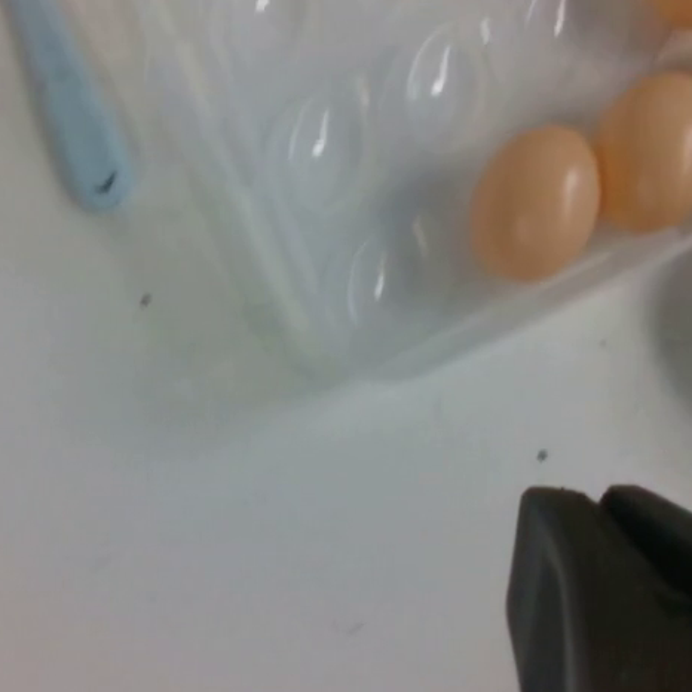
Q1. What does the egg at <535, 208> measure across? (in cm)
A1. 4.5

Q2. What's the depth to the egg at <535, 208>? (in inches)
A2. 12.0

